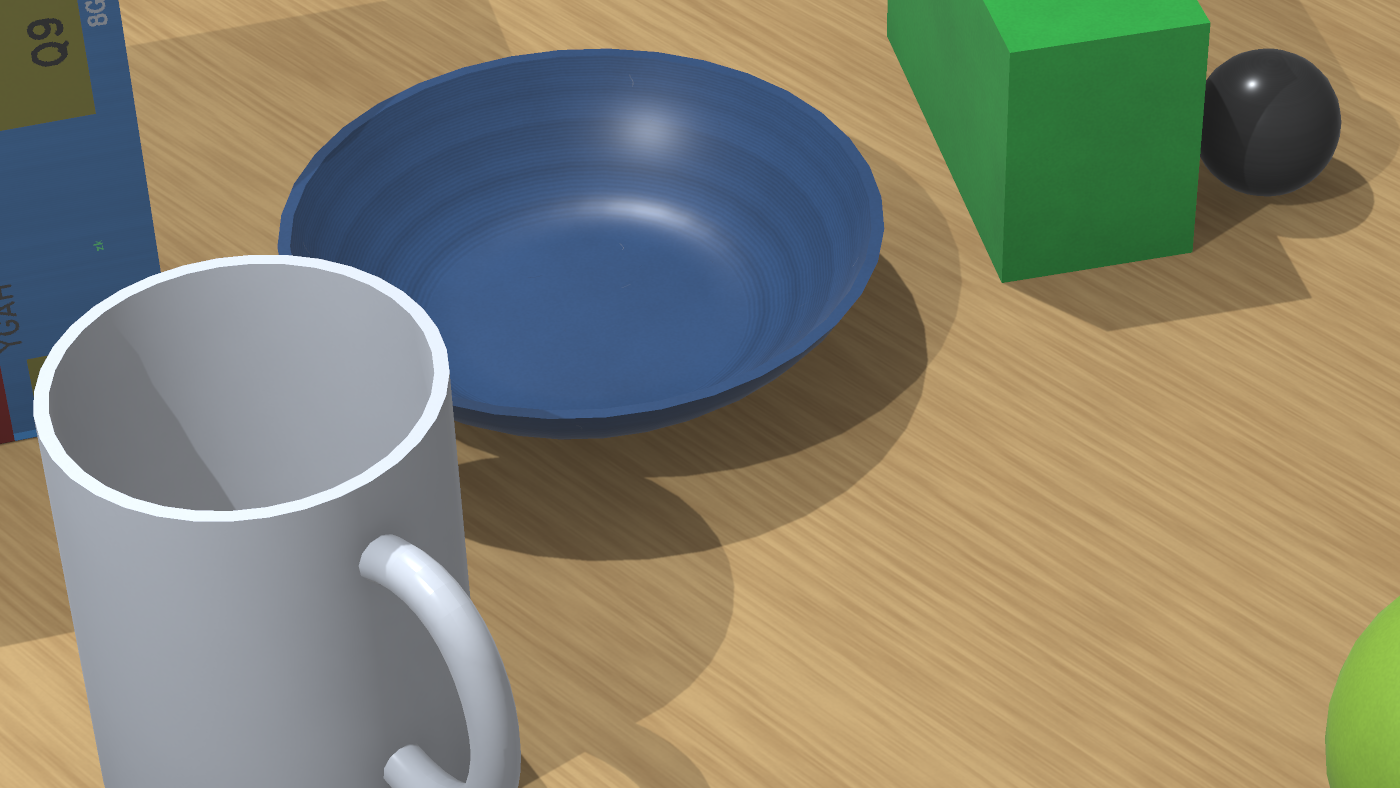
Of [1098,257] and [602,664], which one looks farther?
[1098,257]

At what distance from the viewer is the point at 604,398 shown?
854 millimetres

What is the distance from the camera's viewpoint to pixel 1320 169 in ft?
2.955

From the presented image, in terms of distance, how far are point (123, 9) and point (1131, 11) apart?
294 mm

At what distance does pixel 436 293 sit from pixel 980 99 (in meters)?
0.141

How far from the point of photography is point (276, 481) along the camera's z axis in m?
0.775

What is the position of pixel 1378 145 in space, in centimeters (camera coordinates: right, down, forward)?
(17.5, -6.4, 92.9)

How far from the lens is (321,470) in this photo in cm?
77.2

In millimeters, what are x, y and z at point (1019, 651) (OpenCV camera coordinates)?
(70, 56, 791)

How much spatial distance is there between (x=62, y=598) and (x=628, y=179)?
18.8 centimetres

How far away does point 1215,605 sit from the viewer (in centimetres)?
80.0

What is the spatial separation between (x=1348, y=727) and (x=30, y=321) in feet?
1.047

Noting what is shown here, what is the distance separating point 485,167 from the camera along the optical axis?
35.76 inches

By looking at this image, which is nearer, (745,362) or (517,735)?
(517,735)

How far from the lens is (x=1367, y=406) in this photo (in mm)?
851

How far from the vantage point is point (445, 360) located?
71.2cm

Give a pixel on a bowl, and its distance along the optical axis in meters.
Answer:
(599, 232), 0.903 meters

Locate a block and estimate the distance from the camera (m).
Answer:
(1063, 122), 0.862 m

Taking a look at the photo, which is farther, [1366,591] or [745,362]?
[745,362]
